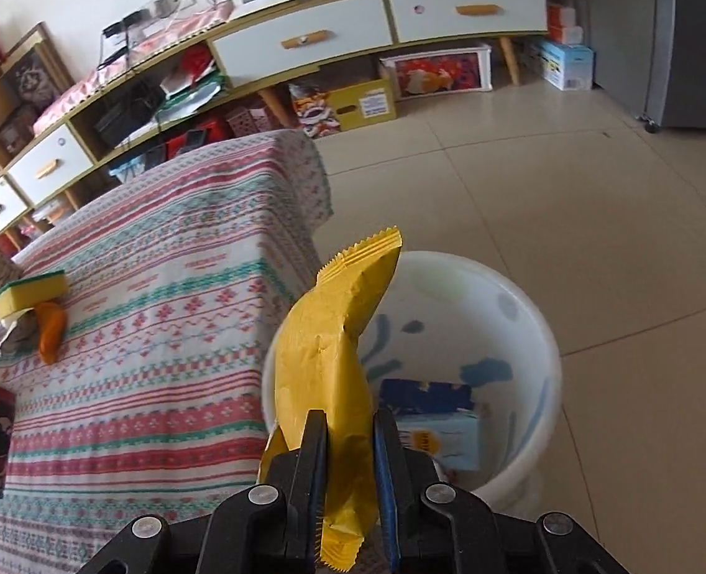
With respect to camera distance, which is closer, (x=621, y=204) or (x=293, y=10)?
(x=621, y=204)

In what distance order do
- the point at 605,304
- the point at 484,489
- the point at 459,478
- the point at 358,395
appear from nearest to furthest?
the point at 358,395 < the point at 484,489 < the point at 459,478 < the point at 605,304

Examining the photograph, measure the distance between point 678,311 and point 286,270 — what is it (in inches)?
25.55

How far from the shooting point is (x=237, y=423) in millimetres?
219

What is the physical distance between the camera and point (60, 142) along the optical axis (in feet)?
3.093

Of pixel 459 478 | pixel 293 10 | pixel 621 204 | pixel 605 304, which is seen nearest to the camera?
pixel 459 478

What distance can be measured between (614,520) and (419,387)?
339mm

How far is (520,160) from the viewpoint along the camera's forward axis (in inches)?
31.92

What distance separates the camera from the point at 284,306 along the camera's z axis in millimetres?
309

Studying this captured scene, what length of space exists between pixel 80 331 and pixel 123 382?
11.6 centimetres

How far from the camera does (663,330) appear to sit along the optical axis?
0.480m

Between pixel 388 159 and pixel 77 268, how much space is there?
73.7 cm

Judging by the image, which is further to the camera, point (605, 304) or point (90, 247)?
point (605, 304)

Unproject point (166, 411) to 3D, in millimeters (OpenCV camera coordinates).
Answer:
(-130, 84, 234)

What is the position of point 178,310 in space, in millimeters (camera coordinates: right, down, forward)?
(-143, 17, 291)

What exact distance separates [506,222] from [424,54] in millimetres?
655

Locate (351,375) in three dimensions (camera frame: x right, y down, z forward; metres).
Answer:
(0.000, 0.027, 0.113)

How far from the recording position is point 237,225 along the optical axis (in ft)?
1.144

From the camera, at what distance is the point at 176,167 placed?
460mm

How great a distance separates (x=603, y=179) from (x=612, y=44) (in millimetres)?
544

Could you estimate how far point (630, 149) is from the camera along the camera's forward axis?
0.772 meters

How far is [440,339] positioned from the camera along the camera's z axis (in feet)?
1.121

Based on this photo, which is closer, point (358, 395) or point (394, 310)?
point (358, 395)
